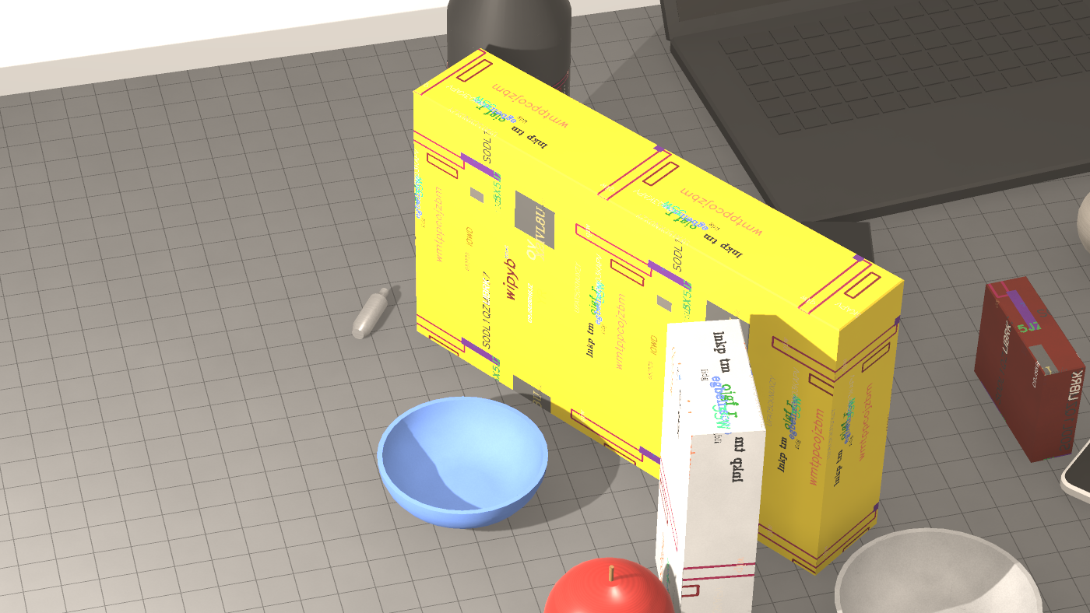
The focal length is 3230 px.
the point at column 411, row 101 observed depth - 7.2 feet
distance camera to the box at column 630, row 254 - 6.0 feet
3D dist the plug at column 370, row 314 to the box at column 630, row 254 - 0.8 feet
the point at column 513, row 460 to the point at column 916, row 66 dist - 1.6 feet
